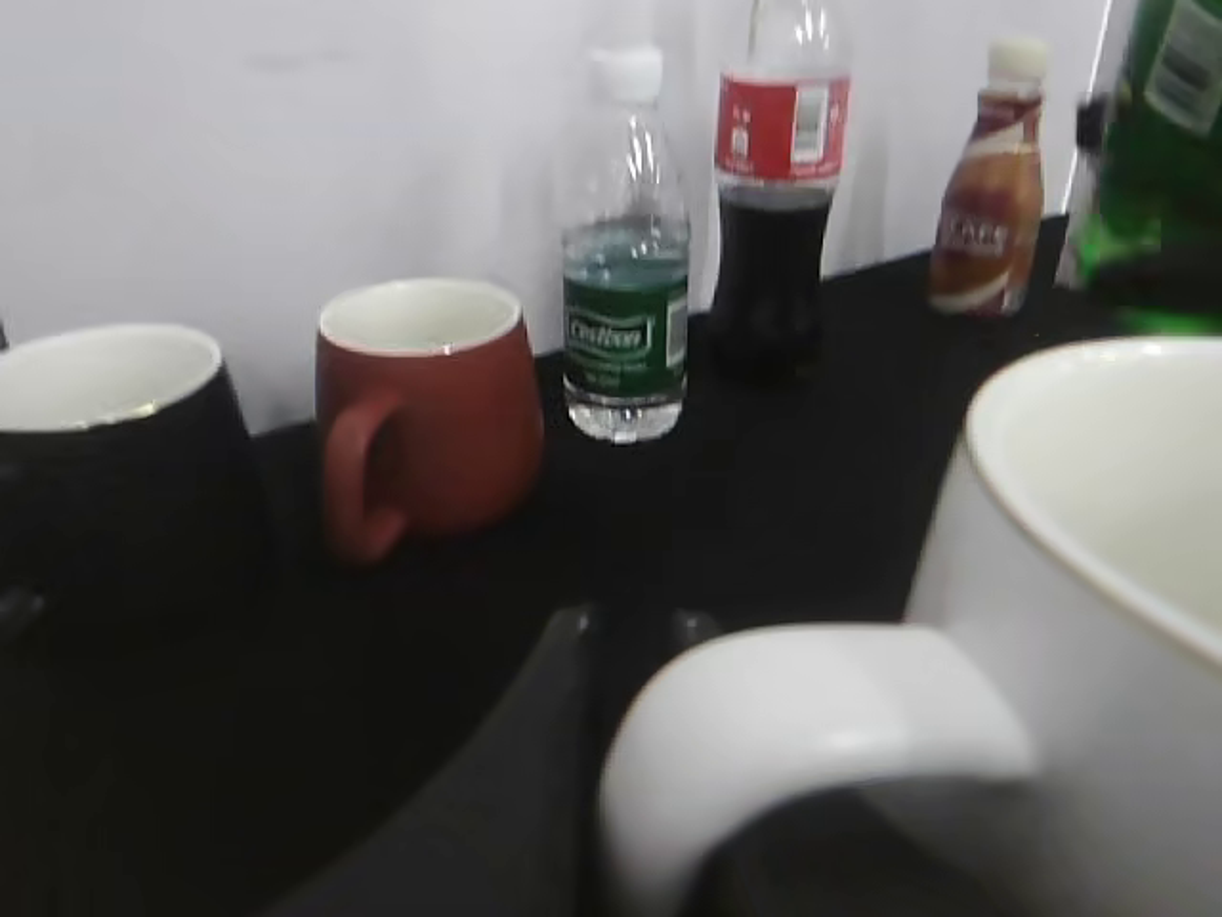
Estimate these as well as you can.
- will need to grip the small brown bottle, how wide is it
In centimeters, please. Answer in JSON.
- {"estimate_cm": 4.7}
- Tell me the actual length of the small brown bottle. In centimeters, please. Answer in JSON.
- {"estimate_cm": 14.5}
